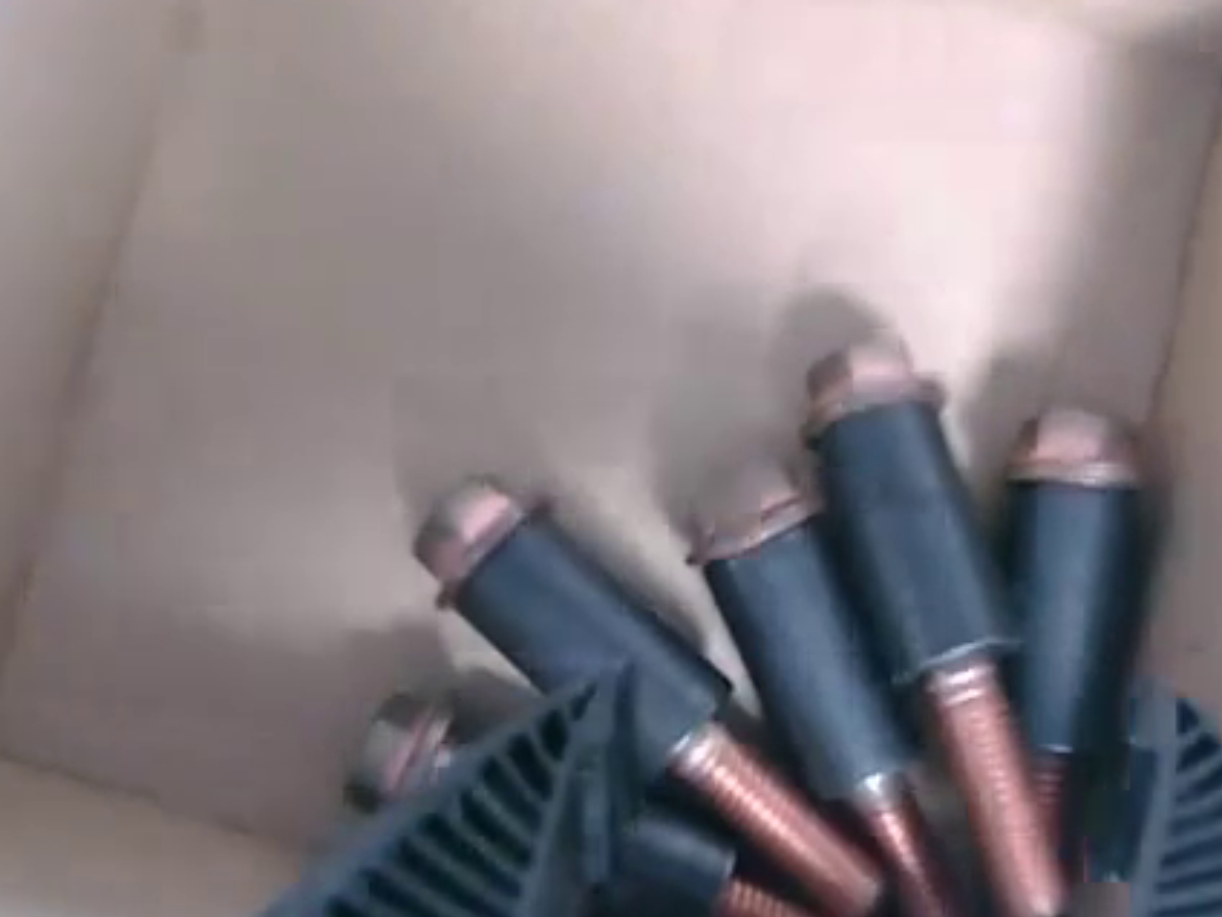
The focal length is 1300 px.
The true width of the matte black tubular sleeve located at column 903, row 523 is eighteen millimetres.
In the real world, the longest dimension of the matte black tubular sleeve located at column 903, row 523 is about thirty-five millimetres.
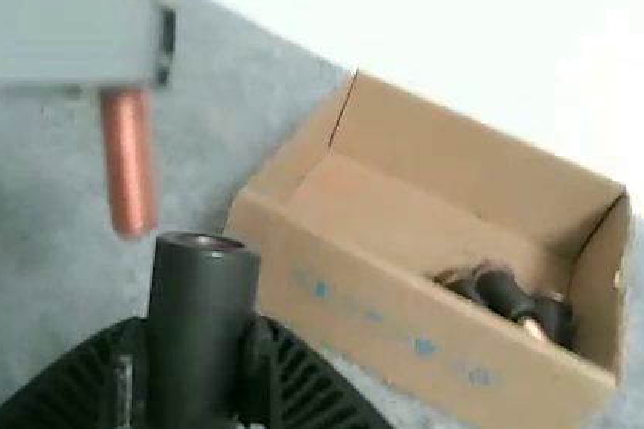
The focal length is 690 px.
The true width of the cardboard box is one hundred fifty-two millimetres.
